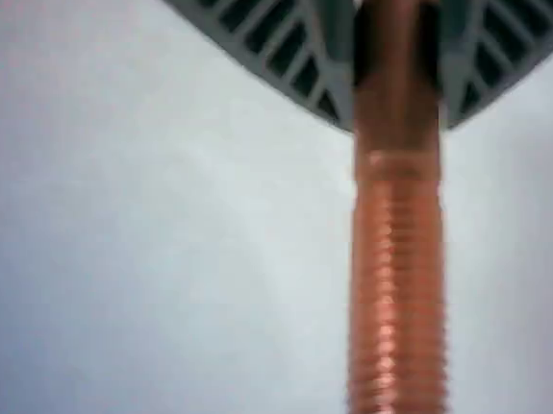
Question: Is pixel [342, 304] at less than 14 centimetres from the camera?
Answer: No

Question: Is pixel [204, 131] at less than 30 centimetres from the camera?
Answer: Yes

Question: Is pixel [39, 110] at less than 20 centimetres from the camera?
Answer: Yes

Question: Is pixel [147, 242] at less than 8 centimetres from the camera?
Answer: No

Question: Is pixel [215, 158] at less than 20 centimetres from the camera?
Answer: Yes

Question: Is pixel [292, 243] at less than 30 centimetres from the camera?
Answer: Yes

